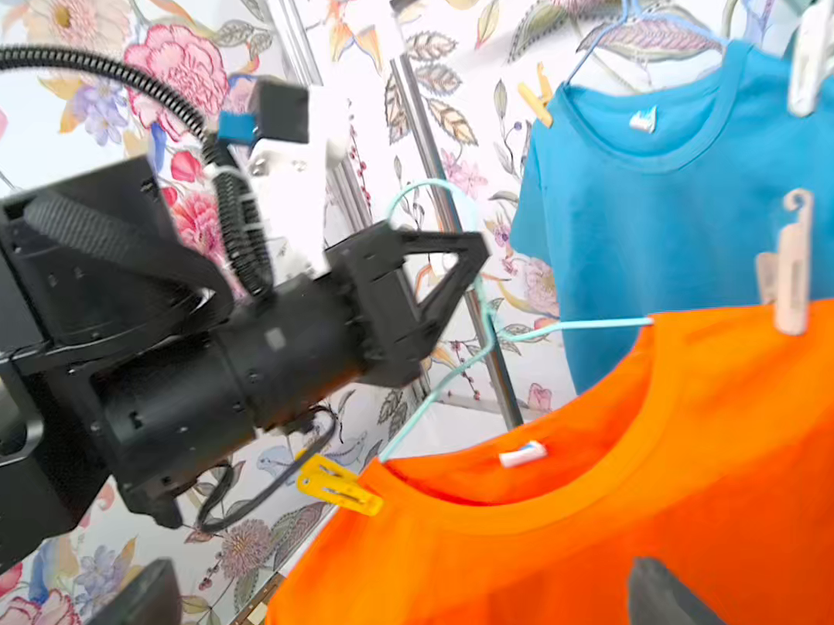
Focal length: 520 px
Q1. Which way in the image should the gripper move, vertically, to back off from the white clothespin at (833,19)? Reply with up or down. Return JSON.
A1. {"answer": "down"}

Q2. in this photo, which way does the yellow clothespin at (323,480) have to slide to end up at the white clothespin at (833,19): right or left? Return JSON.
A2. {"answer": "right"}

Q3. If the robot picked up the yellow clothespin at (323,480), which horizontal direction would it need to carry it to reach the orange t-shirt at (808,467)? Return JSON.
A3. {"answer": "right"}

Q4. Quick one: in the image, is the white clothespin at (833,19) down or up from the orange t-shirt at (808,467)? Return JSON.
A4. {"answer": "up"}

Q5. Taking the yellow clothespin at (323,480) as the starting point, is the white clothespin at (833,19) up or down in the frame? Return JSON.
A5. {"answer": "up"}

